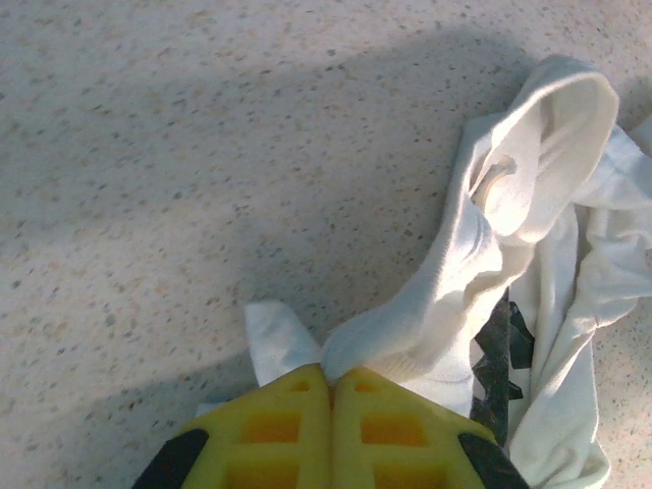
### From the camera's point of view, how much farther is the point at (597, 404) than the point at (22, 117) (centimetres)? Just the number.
9.6

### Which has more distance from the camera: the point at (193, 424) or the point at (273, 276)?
point at (273, 276)

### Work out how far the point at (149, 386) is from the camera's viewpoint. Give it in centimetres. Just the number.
17.7

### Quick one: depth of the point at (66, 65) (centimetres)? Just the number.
17.0

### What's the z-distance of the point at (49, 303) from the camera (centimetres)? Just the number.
16.6

